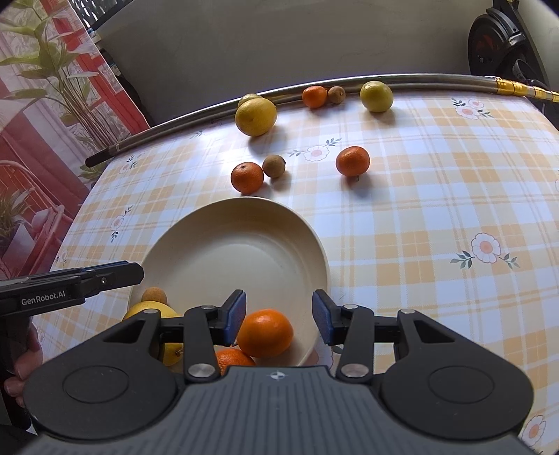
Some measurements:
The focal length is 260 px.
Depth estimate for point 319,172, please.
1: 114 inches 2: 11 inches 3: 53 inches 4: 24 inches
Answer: 2: 11 inches
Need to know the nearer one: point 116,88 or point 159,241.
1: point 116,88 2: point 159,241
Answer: 2: point 159,241
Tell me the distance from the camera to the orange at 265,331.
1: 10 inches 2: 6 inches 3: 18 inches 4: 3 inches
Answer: 2: 6 inches
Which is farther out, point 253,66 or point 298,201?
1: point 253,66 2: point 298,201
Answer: 1: point 253,66
